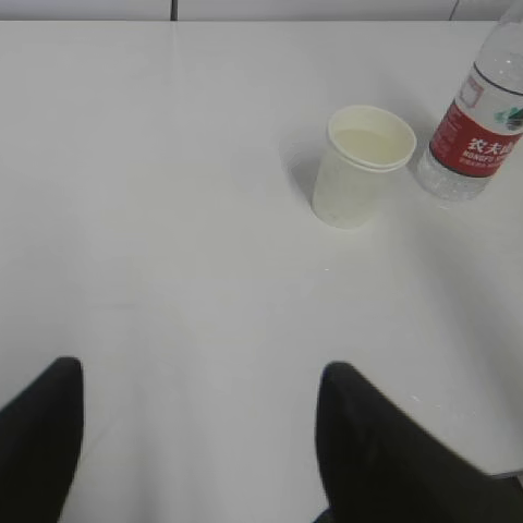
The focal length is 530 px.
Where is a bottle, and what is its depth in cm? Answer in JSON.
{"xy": [484, 125], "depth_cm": 43.0}
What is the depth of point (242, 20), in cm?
71.0
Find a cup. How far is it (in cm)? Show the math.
Pixel: (360, 167)
Edges: (348, 227), (378, 108)
Size in the image = sqrt((378 - 348)**2 + (227 - 108)**2) = 123 px
Real size ~ 9.9 cm
Distance from the camera = focal length * real size / size in the image = 530 * 9.9 / 123 = 42.7 cm
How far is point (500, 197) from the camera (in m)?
0.502
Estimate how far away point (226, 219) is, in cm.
46.0
